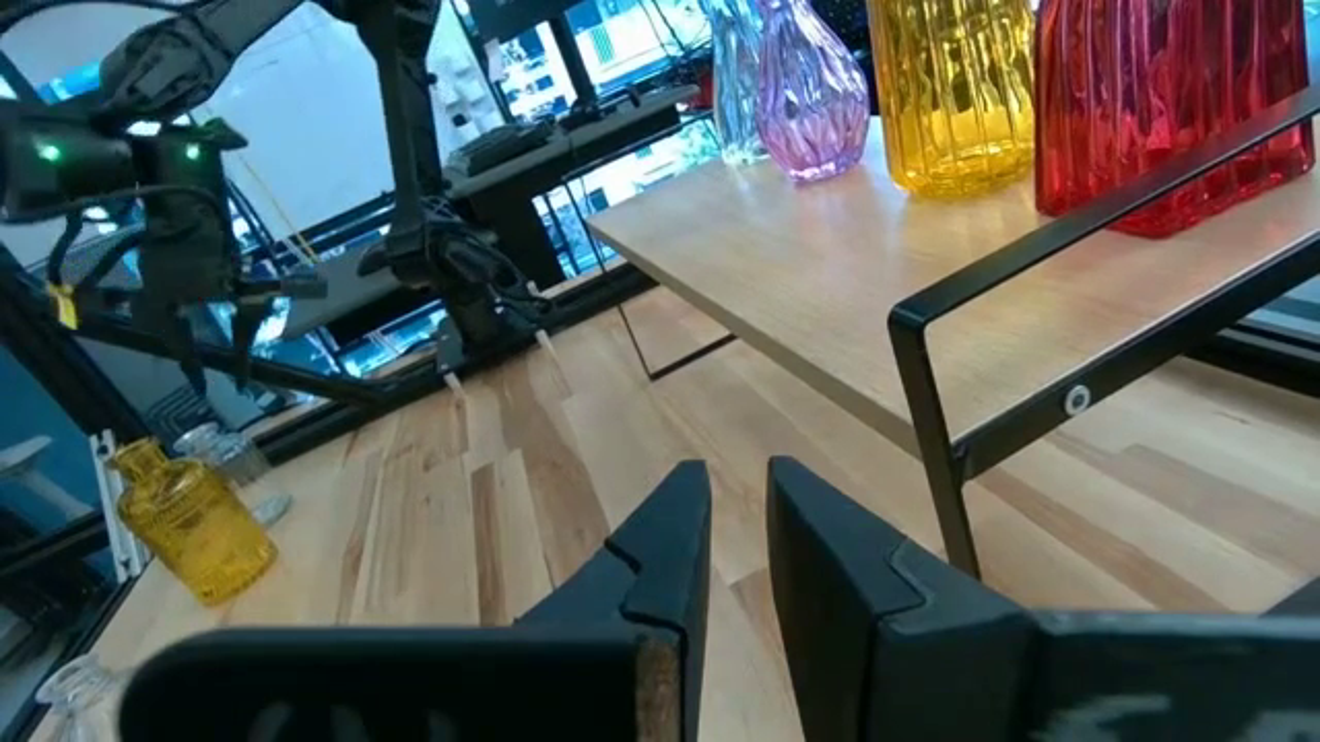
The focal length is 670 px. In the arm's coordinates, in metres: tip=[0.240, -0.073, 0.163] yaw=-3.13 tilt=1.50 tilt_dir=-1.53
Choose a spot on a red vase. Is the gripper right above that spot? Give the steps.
Red vase: at (1162, 71)
Going straight down, the gripper lands: below the image
Offset right in the image ~ 0.140 m
Offset up in the image ~ 0.114 m
Image right, in the arm's axes = (cos(yaw), sin(yaw)) = (cos(-3.13), sin(-3.13)) = (-1.000, -0.012)
Image up, in the arm's axes = (-sin(yaw), cos(yaw)) = (0.012, -1.000)
Move = offset right * image right + offset up * image up = 0.140 * (-1.000, -0.012) + 0.114 * (0.012, -1.000) = (-0.139, -0.116) m
New position = tip + move = (0.240, -0.073) + (-0.139, -0.116) = (0.101, -0.189) m
Distance to move = sqrt((-0.139)**2 + (-0.116)**2) = 0.181 m
Lined up (within 0.02 m)? 0.181 >= 0.02, so no
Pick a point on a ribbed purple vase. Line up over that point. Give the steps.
Ribbed purple vase: at (813, 104)
Going straight down, the gripper lands: below the image
Offset right in the image ~ 0.073 m
Offset up in the image ~ 0.286 m
Image right, in the arm's axes = (cos(yaw), sin(yaw)) = (cos(-3.13), sin(-3.13)) = (-1.000, -0.012)
Image up, in the arm's axes = (-sin(yaw), cos(yaw)) = (0.012, -1.000)
Move = offset right * image right + offset up * image up = 0.073 * (-1.000, -0.012) + 0.286 * (0.012, -1.000) = (-0.070, -0.287) m
New position = tip + move = (0.240, -0.073) + (-0.070, -0.287) = (0.170, -0.360) m
Distance to move = sqrt((-0.070)**2 + (-0.287)**2) = 0.295 m
Lined up before moving (within 0.02 m)? 0.295 >= 0.02, so no
